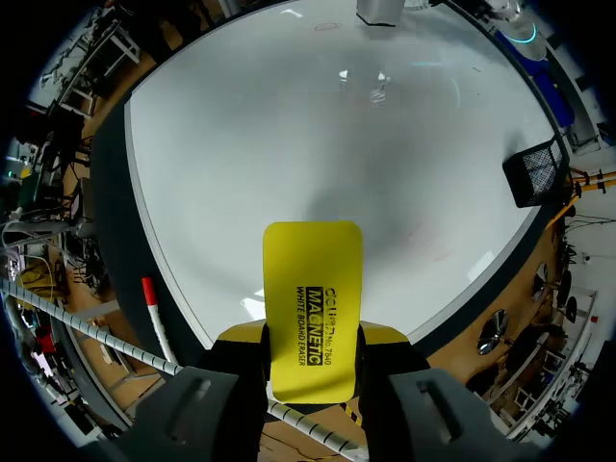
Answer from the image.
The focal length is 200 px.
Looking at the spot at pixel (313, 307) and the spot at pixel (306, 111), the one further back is the spot at pixel (306, 111).
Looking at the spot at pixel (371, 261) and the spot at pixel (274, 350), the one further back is the spot at pixel (371, 261).
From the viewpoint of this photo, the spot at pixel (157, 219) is 7.6 inches away.
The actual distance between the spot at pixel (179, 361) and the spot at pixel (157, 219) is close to 7.8 inches.
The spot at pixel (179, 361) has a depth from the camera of 7.9 inches.
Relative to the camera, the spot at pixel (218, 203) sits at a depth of 7.5 inches.
